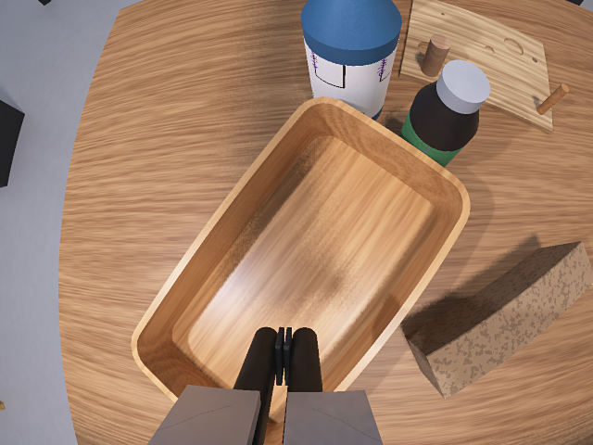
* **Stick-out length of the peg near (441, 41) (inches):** 1.8 in
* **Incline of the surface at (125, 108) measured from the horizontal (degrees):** 0 degrees
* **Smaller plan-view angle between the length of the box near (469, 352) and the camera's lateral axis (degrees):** 26 degrees
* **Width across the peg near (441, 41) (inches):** 0.8 in
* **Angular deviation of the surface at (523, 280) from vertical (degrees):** 0 degrees
